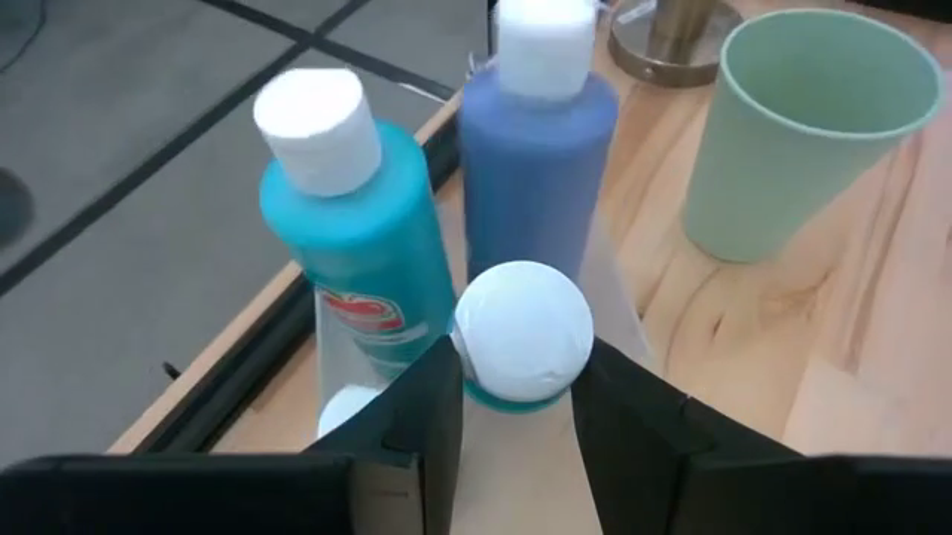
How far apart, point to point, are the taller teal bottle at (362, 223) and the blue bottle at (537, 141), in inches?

It's about 2.0 in.

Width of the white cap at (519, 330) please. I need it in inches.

About 1.0 in.

